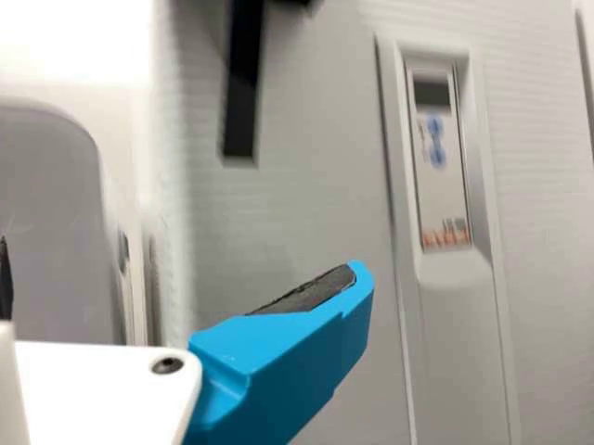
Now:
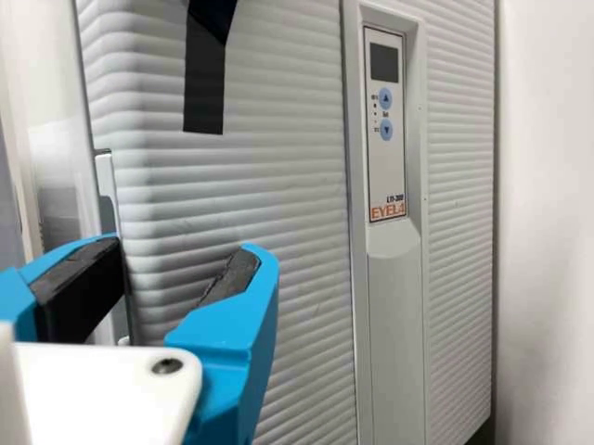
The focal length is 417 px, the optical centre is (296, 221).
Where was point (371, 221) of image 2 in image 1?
[424, 248]
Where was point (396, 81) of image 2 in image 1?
[448, 110]
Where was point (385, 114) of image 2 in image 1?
[436, 143]
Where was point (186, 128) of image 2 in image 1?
[224, 155]
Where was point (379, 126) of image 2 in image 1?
[428, 155]
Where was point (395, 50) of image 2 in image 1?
[443, 79]
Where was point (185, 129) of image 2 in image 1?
[223, 156]
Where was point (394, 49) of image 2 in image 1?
[441, 78]
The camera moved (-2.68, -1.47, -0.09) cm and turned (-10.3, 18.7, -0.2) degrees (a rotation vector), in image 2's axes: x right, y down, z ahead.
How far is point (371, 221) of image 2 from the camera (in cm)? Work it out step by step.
Match in image 1: (424, 248)
Lens distortion: small
Corrected for the turn = (424, 248) rotated by (10.3, -18.7, 0.2) degrees = (284, 173)
Shift in x = 284 - 371 = -87 px
Pixels from centre = 284 - 296 = -12 px
Depth = (focal length · move right - pixels from centre · move ahead) / shift = (417 · (-2.68) - (-12) · (-0.09)) / (-87) = (-1117.56 - 1.08) / (-87) = -1118.64 / (-87) = 12.9 cm
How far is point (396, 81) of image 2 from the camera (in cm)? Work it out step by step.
Match in image 1: (448, 110)
Lens distortion: small
Corrected for the turn = (448, 110) rotated by (10.3, -18.7, 0.2) degrees = (311, 35)
Shift in x = 311 - 396 = -85 px
Pixels from centre = 311 - 296 = 15 px
Depth = (focal length · move right - pixels from centre · move ahead) / shift = (417 · (-2.68) - 15 · (-0.09)) / (-85) = (-1117.56 - (-1.35)) / (-85) = -1116.21 / (-85) = 13.1 cm
